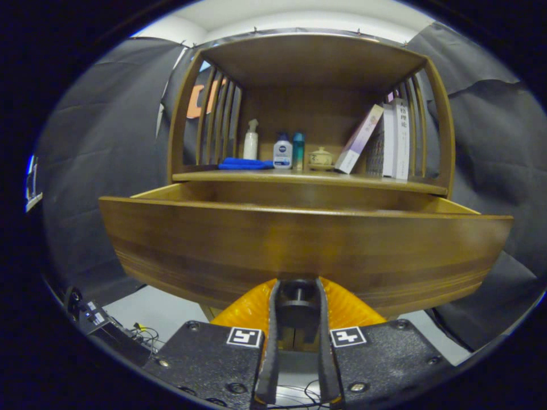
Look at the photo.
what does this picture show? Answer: a fisheye view of a gripper in front of a wooden cabinet with an open drawer and assorted items on its shelf.
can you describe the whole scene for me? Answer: a wooden cabinet with slatted sides stands in front of dark fabric curtains, with its wide drawer pulled open. on the shelf above are a few bottles, a blue cloth, a little lidded container and some upright books or boxes. a black and orange gripper reaches in from the bottom.
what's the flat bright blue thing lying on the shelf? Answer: it looks like a folded blue cloth.
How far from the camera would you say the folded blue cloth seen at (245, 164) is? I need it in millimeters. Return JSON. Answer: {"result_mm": 498}
